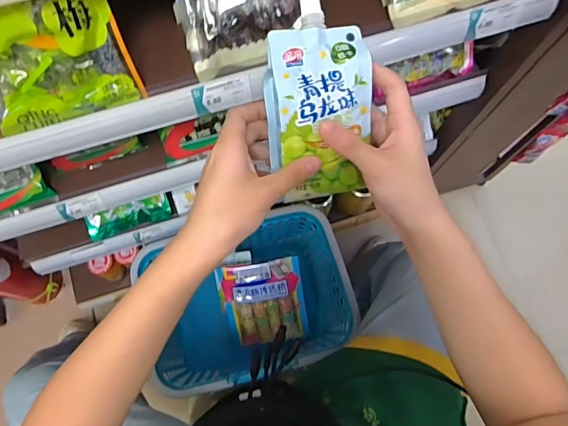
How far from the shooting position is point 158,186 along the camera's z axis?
68.6cm

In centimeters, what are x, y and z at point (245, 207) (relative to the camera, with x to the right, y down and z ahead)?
(-3.1, -0.5, 33.9)

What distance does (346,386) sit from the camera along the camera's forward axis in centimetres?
65.7

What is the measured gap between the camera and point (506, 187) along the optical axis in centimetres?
162.6

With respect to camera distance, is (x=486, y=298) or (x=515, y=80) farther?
(x=515, y=80)

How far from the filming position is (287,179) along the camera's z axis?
358 mm

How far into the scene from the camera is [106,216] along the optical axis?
0.84 metres

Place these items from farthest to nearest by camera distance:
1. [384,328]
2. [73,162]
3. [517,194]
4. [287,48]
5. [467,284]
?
[517,194] > [384,328] > [73,162] > [467,284] > [287,48]

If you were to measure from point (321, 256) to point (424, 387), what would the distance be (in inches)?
12.74

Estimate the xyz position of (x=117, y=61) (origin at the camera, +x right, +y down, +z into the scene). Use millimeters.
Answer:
(-181, -164, 454)

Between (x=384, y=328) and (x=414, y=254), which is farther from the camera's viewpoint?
(x=384, y=328)

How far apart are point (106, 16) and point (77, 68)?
2.36 inches

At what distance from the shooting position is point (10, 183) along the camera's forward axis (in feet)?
2.04

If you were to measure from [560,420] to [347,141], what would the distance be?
0.985 feet

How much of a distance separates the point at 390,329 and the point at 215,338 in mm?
438

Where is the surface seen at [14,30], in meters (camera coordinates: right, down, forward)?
(-0.256, -0.173, 0.387)

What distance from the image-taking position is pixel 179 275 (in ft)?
1.08

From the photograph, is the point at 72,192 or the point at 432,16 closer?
the point at 432,16

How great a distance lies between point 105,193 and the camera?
663mm

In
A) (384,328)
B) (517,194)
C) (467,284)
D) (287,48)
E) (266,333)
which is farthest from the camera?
(517,194)

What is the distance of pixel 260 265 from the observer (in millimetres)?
906

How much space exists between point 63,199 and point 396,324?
55.7 cm

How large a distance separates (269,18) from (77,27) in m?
0.20
